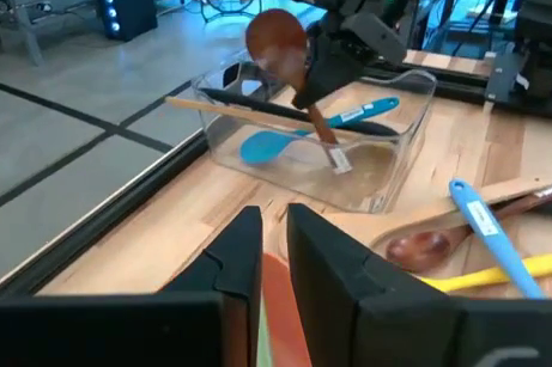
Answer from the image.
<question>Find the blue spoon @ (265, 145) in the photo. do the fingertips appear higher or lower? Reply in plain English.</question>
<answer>In the photo, the fingertips appear lower than the blue spoon @ (265, 145).</answer>
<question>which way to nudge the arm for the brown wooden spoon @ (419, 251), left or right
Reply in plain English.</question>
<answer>For alignment with the brown wooden spoon @ (419, 251), the direction of travel is right.</answer>
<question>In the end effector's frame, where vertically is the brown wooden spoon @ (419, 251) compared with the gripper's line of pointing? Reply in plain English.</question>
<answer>In the tool frame, the brown wooden spoon @ (419, 251)'s up/down displacement from the approach line is 15.1 centimeters down.</answer>
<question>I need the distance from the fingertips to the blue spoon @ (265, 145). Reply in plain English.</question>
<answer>Distance from the claw tips to the blue spoon @ (265, 145) is estimated at 37.6 centimeters.</answer>
